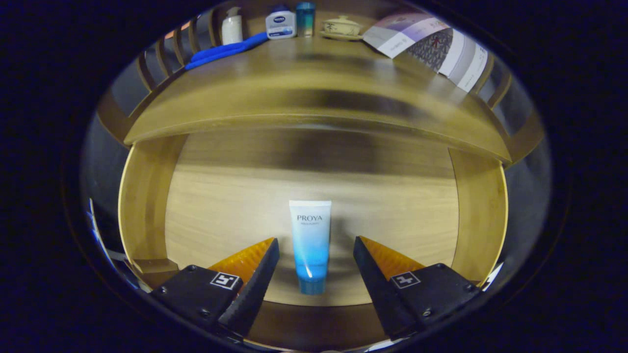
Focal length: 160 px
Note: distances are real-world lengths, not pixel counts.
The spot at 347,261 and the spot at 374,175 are 13.0 cm apart.
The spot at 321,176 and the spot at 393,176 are 10.0 cm apart.
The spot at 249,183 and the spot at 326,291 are 19.1 cm apart.
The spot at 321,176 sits 19.9 cm from the camera.
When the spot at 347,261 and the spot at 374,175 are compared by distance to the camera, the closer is the spot at 347,261.
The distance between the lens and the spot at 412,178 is 19.8 cm.
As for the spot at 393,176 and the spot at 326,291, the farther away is the spot at 393,176.
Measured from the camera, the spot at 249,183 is 19.4 cm away.
